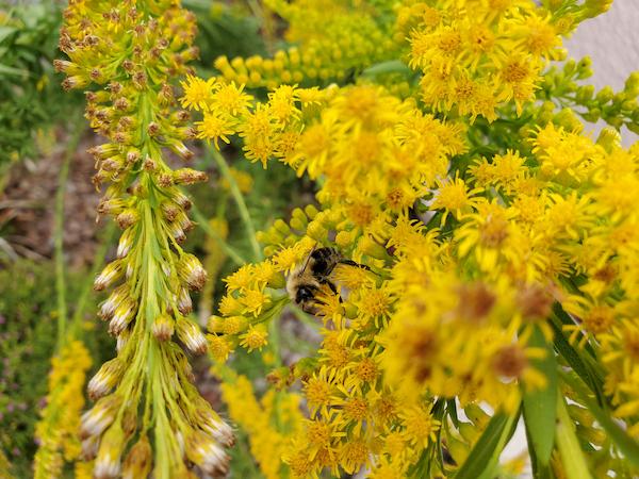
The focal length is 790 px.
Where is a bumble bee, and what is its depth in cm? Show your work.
Pixel: (315, 277)
Edges: (291, 299), (341, 253)
Size in the image = sqrt((341 - 291)^2 + (299 - 253)^2) = 68 px
Physical size: about 1.3 cm
Depth = focal length * physical size / size in the image = 790 * 1.3 / 68 = 15.1 cm
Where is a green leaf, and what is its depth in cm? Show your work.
Pixel: (542, 402)
Edges: (540, 330), (541, 463)
Size in the image = sqrt((541 - 540)^2 + (463 - 330)^2) = 133 px
Physical size: about 2.0 cm
Depth = focal length * physical size / size in the image = 790 * 2.0 / 133 = 11.9 cm
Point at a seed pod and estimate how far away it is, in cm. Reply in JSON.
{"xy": [99, 416], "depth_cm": 11.8}
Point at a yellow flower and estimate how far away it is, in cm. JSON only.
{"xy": [454, 198], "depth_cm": 13.9}
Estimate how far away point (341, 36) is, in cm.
21.2
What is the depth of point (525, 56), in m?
0.138
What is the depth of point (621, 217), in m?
0.119
